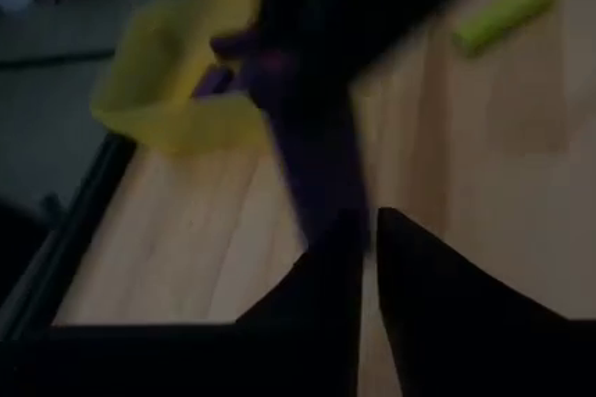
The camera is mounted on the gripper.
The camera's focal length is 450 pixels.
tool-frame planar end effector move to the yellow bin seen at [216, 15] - left by 10.9 cm, up by 3.3 cm
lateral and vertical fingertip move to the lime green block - right by 12.7 cm, up by 4.6 cm
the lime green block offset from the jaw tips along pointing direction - 23.4 cm
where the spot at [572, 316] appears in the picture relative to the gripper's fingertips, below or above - below
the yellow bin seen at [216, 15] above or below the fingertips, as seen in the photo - above
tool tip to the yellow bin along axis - 31.0 cm
